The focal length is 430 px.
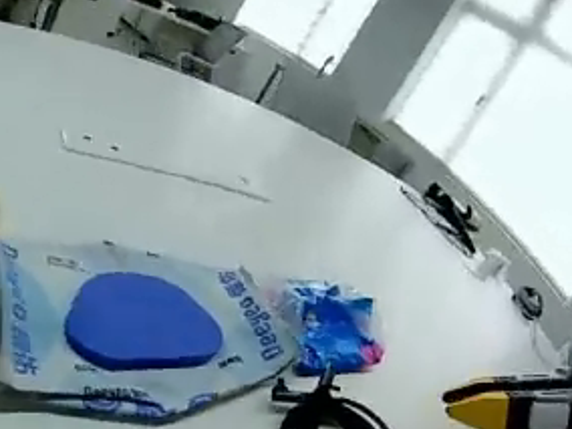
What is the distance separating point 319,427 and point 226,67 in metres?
3.44

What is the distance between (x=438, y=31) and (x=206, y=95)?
8.267ft

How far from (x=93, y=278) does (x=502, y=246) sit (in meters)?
2.49

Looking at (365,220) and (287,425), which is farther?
(365,220)

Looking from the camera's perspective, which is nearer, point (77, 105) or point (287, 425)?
point (287, 425)

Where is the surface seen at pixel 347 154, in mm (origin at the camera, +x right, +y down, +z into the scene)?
(212, -205, 1424)

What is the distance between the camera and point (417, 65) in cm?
288.5

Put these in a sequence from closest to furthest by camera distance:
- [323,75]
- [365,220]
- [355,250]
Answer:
[355,250] < [365,220] < [323,75]

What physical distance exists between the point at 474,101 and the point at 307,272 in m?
2.63

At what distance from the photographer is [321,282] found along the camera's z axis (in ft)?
1.56

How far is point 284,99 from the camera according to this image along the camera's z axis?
1788mm

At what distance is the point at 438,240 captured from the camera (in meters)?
1.24

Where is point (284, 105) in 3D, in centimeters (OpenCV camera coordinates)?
(1.4, -46.3, 179.4)

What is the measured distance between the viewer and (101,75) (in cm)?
67.8

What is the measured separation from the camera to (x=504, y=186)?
2.40 meters

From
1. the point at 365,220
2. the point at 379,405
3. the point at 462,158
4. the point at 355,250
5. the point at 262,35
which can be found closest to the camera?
the point at 379,405

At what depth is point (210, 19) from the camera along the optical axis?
3.40 m

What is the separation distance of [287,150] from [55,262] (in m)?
0.72

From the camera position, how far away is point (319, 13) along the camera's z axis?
146.55 inches

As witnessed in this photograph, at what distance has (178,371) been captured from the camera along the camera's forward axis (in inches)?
9.51

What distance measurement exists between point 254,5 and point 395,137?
8.089 feet

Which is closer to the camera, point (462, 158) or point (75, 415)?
point (75, 415)

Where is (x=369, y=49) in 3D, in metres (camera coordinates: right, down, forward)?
(0.731, -1.319, 3.213)
